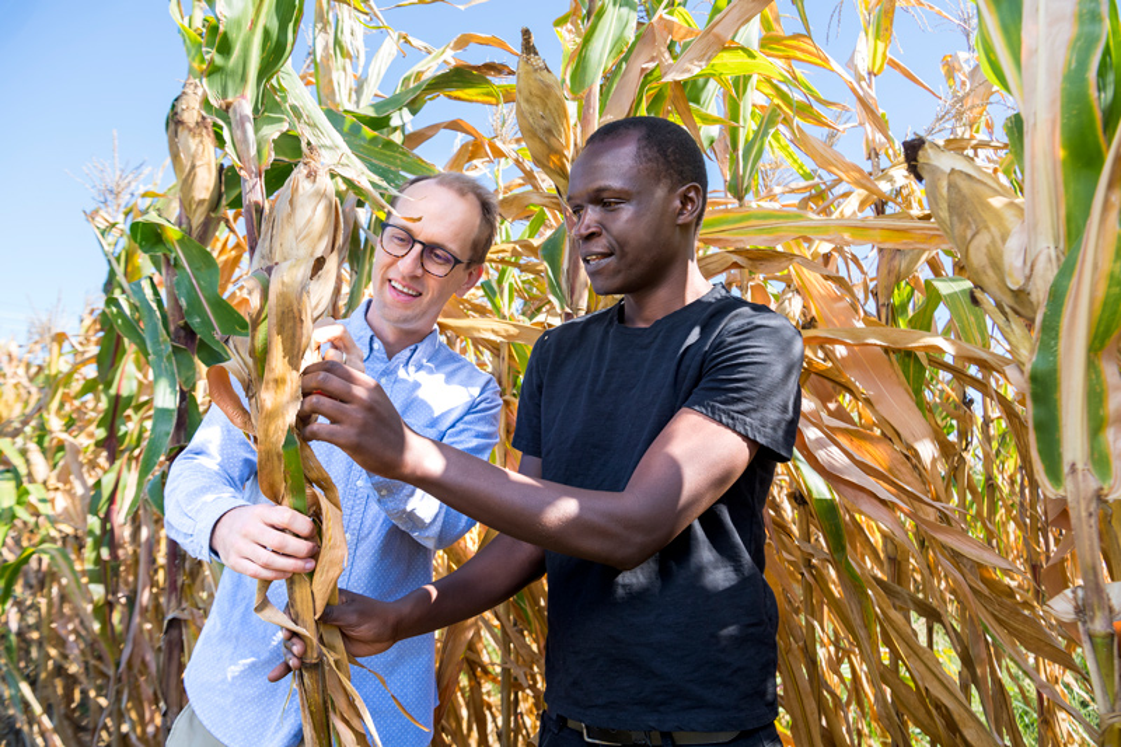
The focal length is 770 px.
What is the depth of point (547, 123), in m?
1.157
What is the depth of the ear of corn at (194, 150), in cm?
103.2
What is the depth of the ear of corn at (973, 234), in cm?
57.2
